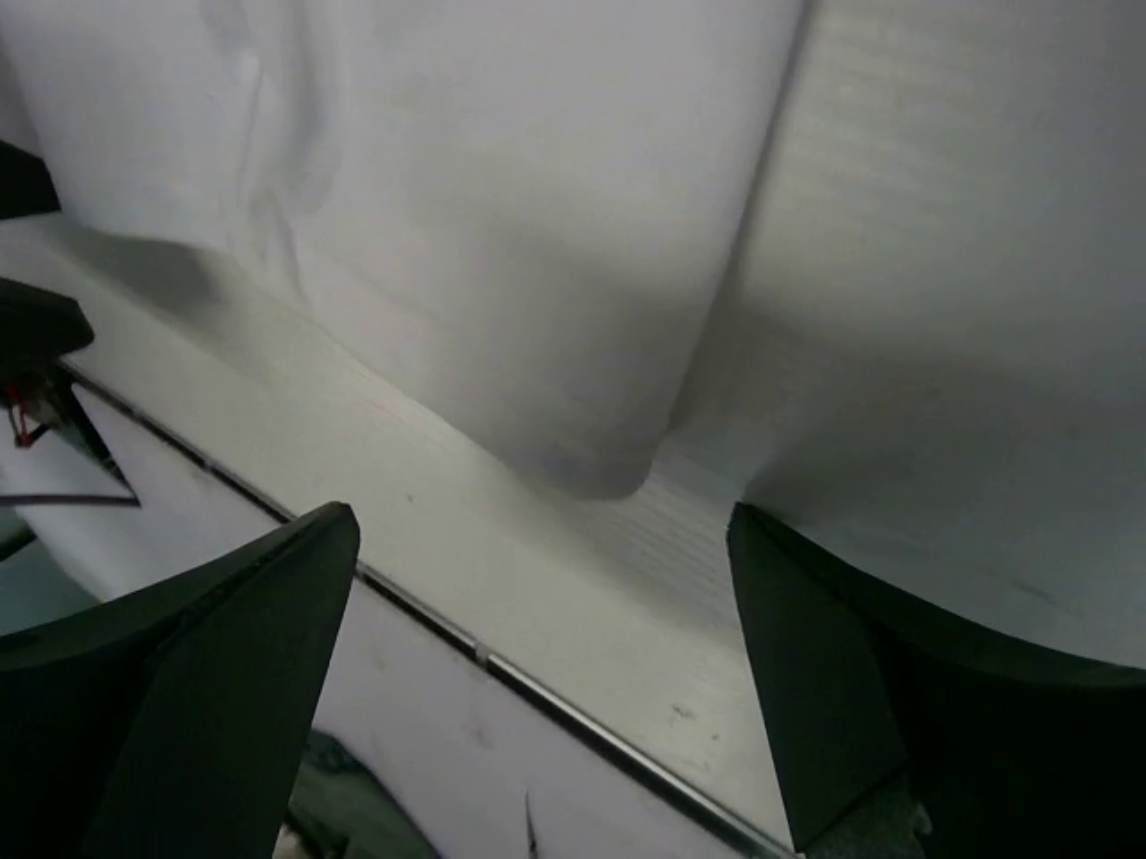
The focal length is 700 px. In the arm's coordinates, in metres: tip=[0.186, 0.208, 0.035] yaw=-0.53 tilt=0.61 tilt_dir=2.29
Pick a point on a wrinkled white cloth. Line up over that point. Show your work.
Wrinkled white cloth: pixel (495, 188)
Where the gripper would land: (600, 459)
Gap right in the image ≈ -0.025 m
Gap up in the image ≈ 0.060 m
Image right, in the arm's axes = (cos(yaw), sin(yaw)) = (cos(-0.53), sin(-0.53)) = (0.863, -0.506)
Image up, in the arm's axes = (-sin(yaw), cos(yaw)) = (0.506, 0.863)
Move = gap right · image right + gap up · image up = -0.025 · (0.863, -0.506) + 0.060 · (0.506, 0.863) = (0.009, 0.064) m
Goal = tip + move = (0.186, 0.208) + (0.009, 0.064) = (0.195, 0.272) m
Length of the move = √(0.009² + 0.064²) = 0.065 m
Already lined up (within 0.02 m)? 0.065 ≥ 0.02, so no
